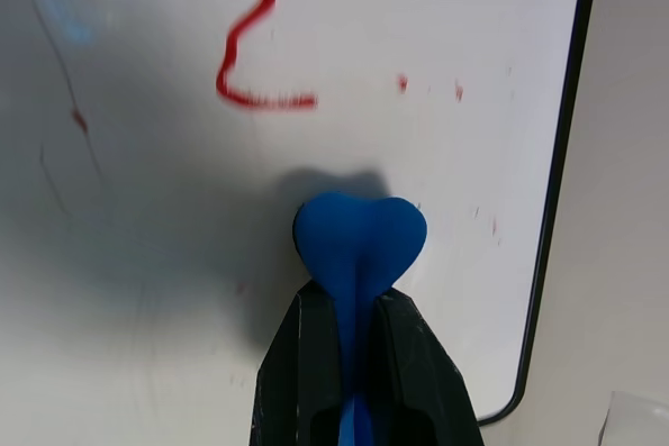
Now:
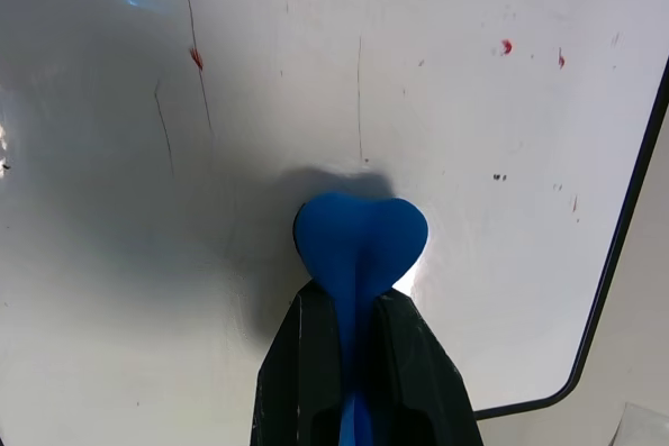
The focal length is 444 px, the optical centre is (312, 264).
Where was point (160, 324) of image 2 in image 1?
[130, 375]
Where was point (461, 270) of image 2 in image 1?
[416, 290]
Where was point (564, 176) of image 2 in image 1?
[504, 192]
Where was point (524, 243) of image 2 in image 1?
[474, 258]
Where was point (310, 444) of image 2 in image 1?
on the gripper
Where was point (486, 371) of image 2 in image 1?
hidden
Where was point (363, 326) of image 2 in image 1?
on the gripper
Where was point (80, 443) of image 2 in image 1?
out of view
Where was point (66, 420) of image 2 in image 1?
out of view
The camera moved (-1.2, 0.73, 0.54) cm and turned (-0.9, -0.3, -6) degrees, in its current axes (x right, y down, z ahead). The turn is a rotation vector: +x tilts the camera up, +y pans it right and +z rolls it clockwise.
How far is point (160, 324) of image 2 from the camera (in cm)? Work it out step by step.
In image 1: (130, 375)
Lens distortion: small
Corrected for the turn = (130, 375) rotated by (0.9, 0.3, 6) degrees = (123, 348)
Disparity in x = 123 − 160 = -37 px
Pixels from centre = 123 − 312 = -189 px
Depth = (focal length × move right − pixels from centre × move ahead) ÷ disparity = (444 × (-1.2) − (-189) × 0.54) ÷ (-37) = (-532.8 − (-102.06)) ÷ (-37) = -430.74 ÷ (-37) = 11.6 cm
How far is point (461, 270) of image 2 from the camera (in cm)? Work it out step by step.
In image 1: (416, 290)
Lens distortion: small
Corrected for the turn = (416, 290) rotated by (0.9, 0.3, 6) degrees = (415, 294)
Disparity in x = 415 − 461 = -46 px
Pixels from centre = 415 − 312 = 103 px
Depth = (focal length × move right − pixels from centre × move ahead) ÷ disparity = (444 × (-1.2) − 103 × 0.54) ÷ (-46) = (-532.8 − 55.62) ÷ (-46) = -588.42 ÷ (-46) = 12.8 cm
